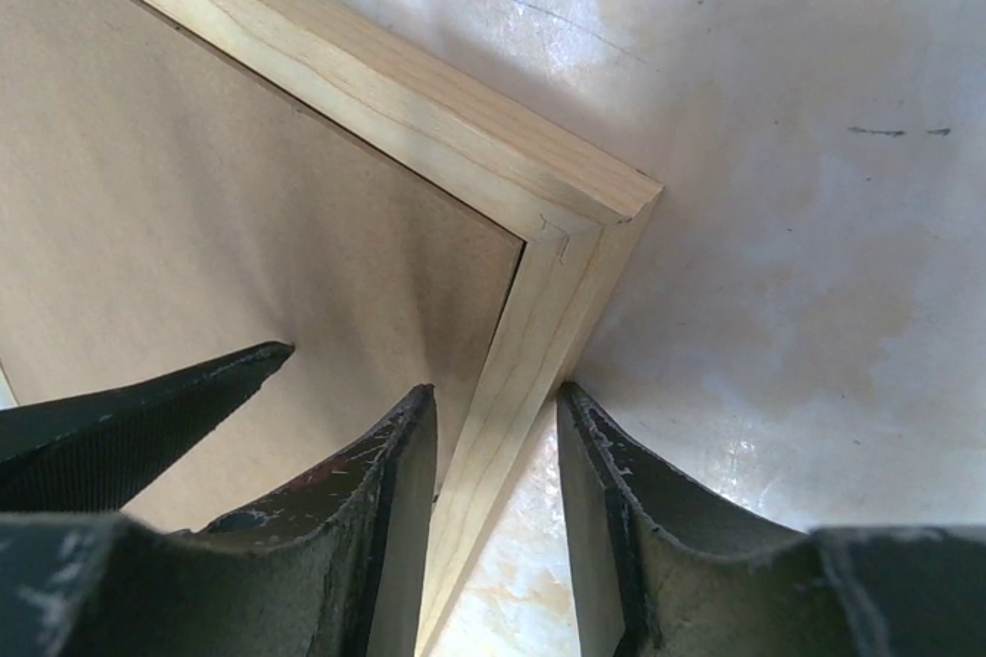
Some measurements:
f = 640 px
Is the brown board located at [187, 227] to the gripper's left or to its right?
A) left
B) right
A) left
